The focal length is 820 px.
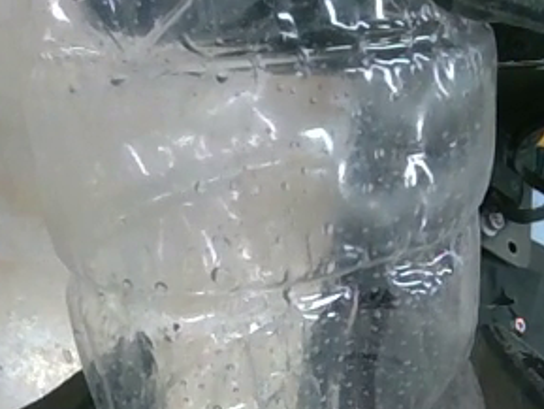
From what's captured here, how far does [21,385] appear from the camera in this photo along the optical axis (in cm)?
25.0

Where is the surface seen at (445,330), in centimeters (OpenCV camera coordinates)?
(2.2, 1.6, 10.0)

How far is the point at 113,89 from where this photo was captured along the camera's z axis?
0.285 feet

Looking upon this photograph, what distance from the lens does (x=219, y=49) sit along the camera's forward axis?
85 millimetres

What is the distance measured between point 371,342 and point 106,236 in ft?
0.11

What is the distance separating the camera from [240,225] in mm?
87

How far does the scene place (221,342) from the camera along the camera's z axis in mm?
90

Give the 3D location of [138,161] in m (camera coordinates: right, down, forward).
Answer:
(-0.014, -0.004, 0.086)

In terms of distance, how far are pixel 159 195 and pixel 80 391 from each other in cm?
3.8

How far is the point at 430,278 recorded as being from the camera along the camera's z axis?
9.6 centimetres

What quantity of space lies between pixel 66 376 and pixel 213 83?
0.20 meters

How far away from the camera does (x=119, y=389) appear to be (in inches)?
3.74

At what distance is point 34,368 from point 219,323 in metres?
0.18

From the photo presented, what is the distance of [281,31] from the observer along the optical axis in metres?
0.09

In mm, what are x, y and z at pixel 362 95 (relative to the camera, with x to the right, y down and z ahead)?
(10, -11, 86)

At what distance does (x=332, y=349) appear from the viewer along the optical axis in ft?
0.30
